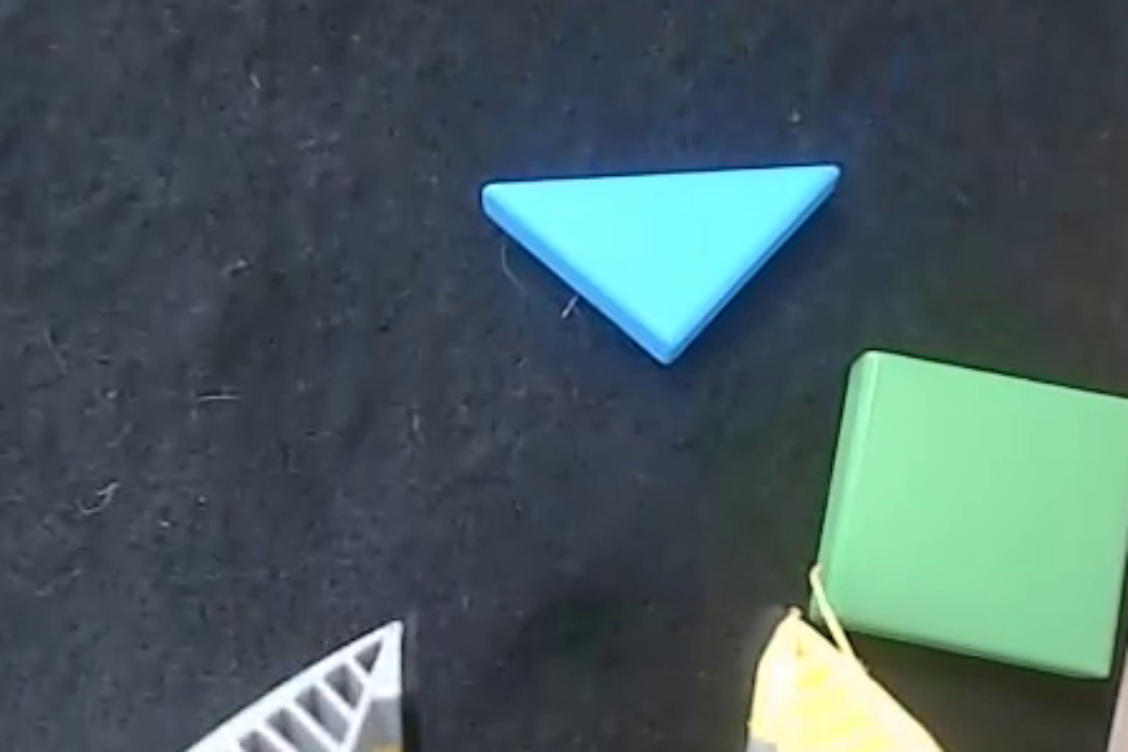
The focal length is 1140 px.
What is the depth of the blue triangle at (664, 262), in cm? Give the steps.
True span ≈ 2.6 cm
Edge pixels: (660, 172), (670, 361)
Apparent span = √((670 - 660)² + (361 - 172)²) = 189 px
Distance = focal length × true span / apparent span = 1140 × 2.6 / 189 = 15.7 cm
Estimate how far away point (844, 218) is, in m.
0.159
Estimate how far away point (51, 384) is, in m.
0.164
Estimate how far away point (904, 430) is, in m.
0.144
